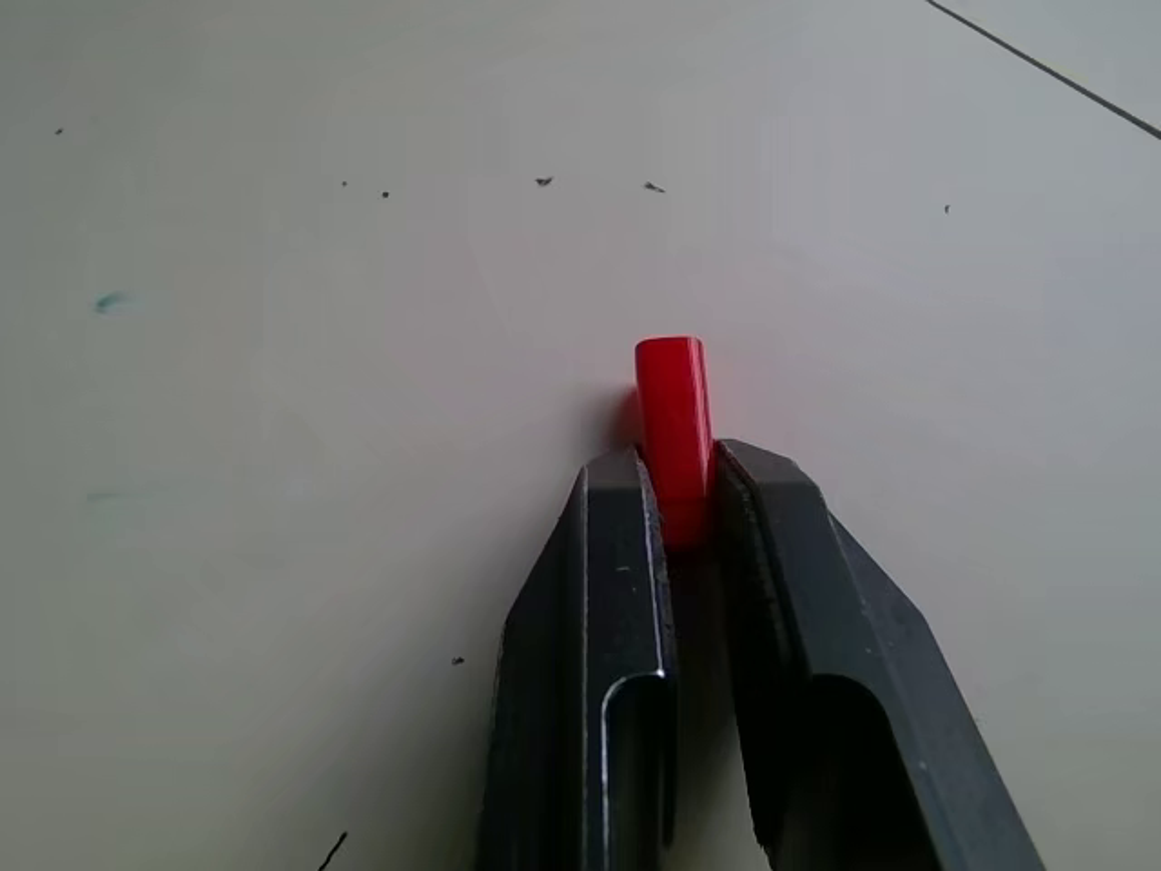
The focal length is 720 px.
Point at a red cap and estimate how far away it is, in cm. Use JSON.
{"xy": [672, 363], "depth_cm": 9.9}
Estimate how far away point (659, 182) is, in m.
0.14
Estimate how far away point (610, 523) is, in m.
0.07
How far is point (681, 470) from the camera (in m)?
0.09
